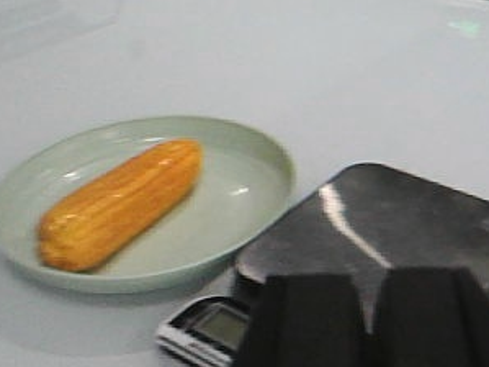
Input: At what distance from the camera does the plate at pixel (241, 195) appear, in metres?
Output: The camera is 0.564 m from the plate at pixel (241, 195).
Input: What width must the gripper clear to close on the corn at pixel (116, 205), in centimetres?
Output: roughly 4.4 cm
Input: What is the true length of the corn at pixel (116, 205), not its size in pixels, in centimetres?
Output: I'd say 13.1 cm.
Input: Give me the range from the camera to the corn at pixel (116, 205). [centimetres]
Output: Looks like 49.4 cm.
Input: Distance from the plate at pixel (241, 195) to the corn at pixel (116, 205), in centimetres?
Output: About 9.7 cm, straight-line.
